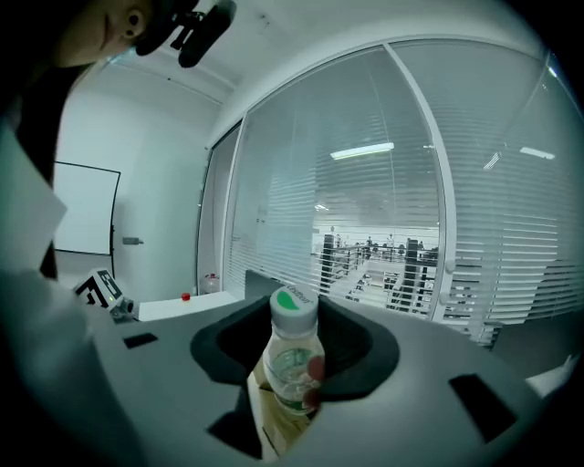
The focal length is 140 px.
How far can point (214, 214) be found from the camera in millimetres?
2033

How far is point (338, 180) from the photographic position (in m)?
0.53

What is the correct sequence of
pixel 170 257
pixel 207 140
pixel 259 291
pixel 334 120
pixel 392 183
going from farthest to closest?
pixel 207 140 → pixel 170 257 → pixel 259 291 → pixel 334 120 → pixel 392 183

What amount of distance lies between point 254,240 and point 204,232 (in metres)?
1.52

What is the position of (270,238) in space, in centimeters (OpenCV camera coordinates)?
(-12.6, 5.2, 76.2)

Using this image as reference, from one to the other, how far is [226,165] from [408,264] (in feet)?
8.52

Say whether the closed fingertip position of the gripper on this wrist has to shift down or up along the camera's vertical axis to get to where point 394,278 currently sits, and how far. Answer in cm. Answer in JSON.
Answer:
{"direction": "down", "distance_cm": 11.0}

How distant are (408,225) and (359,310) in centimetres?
31.8

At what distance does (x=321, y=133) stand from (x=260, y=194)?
1.610 feet

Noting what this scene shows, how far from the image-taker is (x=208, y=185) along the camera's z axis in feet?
5.89

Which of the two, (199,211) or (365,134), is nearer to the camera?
(365,134)

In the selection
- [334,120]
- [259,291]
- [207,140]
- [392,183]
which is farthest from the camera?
[207,140]

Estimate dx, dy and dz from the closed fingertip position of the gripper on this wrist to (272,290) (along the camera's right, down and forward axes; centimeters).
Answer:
(-9.3, 24.3, 52.0)

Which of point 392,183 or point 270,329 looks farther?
point 392,183

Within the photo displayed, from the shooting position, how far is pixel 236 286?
3.018 ft

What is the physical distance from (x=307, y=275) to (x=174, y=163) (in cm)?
197.5

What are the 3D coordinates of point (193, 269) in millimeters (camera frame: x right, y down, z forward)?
(-1323, 538, 1565)

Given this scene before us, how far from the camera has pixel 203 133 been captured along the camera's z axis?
61.26 inches

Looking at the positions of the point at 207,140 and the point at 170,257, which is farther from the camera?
the point at 207,140

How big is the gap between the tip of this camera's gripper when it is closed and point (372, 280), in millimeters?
446

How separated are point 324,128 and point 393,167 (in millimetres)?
386

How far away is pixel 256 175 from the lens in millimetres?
866

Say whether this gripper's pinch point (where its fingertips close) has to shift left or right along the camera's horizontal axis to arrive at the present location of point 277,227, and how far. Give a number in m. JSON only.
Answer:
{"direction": "left", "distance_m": 0.075}

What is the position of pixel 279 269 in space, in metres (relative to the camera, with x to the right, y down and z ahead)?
(-0.071, 0.213, 0.708)

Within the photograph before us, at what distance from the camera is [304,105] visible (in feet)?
2.15

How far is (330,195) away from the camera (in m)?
0.55

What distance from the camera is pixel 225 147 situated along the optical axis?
1.59 meters
